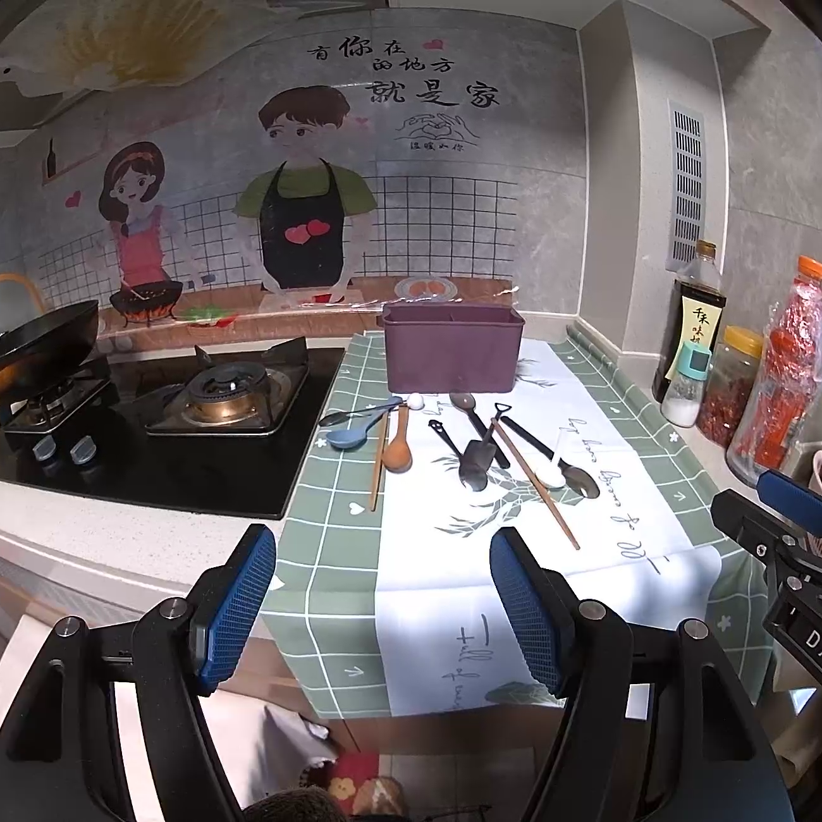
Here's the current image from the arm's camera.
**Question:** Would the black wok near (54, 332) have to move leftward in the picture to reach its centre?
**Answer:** no

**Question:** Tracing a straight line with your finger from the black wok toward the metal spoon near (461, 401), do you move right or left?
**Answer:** right

